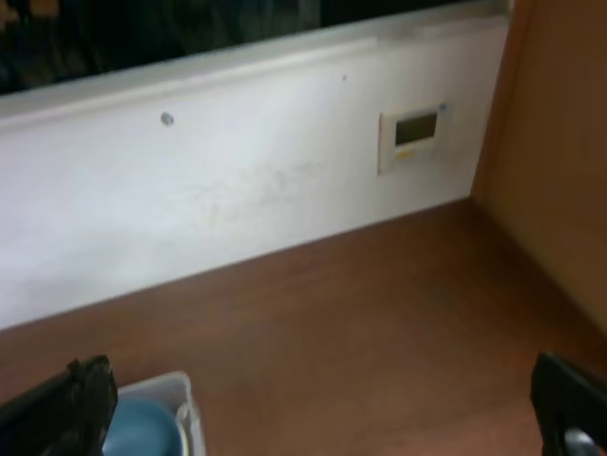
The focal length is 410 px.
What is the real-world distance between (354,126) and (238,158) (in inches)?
8.09

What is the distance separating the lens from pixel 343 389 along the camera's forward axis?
62.5 cm

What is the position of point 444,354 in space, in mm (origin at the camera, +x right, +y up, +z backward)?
(226, -201, -650)

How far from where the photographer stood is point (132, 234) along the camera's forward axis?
0.721 meters

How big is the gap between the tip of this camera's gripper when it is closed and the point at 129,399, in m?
0.545

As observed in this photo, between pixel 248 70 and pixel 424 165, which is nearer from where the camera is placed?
pixel 248 70

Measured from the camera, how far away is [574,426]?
3.06 inches

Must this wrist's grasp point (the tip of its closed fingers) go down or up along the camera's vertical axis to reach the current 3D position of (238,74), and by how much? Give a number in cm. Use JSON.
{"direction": "up", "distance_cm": 25.6}

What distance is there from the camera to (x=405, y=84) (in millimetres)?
673

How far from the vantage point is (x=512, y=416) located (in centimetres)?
57.3

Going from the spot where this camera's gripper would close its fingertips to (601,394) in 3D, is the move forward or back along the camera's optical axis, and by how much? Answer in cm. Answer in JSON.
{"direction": "back", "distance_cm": 2.4}

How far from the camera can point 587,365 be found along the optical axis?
0.612 metres

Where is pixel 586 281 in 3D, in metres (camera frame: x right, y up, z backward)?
(0.469, -0.089, -0.664)

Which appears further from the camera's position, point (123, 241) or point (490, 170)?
point (490, 170)

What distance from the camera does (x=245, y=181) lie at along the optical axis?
71.6 centimetres

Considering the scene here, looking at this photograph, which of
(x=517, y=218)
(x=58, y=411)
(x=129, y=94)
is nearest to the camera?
(x=58, y=411)

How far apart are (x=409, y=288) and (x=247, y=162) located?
366 mm

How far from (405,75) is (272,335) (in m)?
0.485

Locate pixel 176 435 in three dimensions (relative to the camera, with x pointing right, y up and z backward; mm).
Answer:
(-162, -265, -526)

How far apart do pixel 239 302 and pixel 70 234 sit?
1.005 feet

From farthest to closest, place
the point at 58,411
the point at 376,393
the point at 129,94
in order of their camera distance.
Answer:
the point at 376,393 > the point at 129,94 > the point at 58,411

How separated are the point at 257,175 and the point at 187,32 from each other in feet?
0.798

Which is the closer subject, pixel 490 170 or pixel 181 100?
pixel 181 100

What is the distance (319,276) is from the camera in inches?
31.00

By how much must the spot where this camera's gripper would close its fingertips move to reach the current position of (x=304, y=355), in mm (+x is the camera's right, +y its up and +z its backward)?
(0, -173, -577)

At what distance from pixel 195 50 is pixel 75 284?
1.550 feet

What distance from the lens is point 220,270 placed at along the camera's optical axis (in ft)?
2.697
